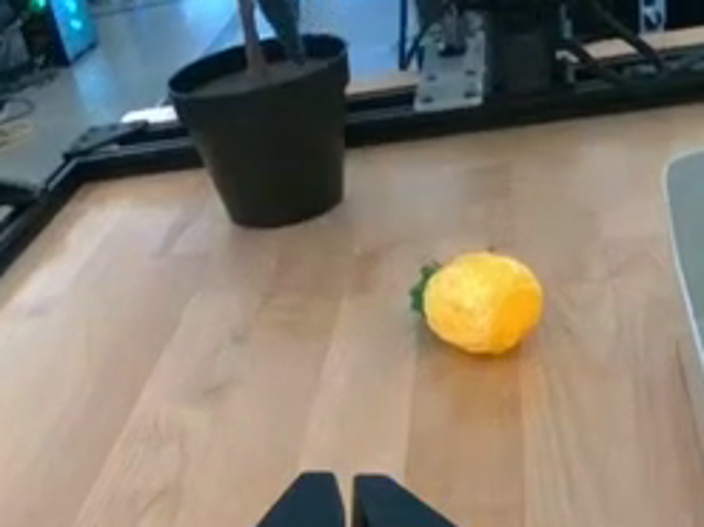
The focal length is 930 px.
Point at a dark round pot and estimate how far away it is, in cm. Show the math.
Pixel: (263, 121)
Opposite edges: (259, 74), (290, 222)
Size in the image = sqrt((290 - 259)^2 + (222 - 74)^2) = 151 px
True size ≈ 9.8 cm
Depth = focal length * true size / size in the image = 930 * 9.8 / 151 = 60.4 cm
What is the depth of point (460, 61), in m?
0.73
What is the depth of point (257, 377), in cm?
46.7
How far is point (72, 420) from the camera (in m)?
0.47
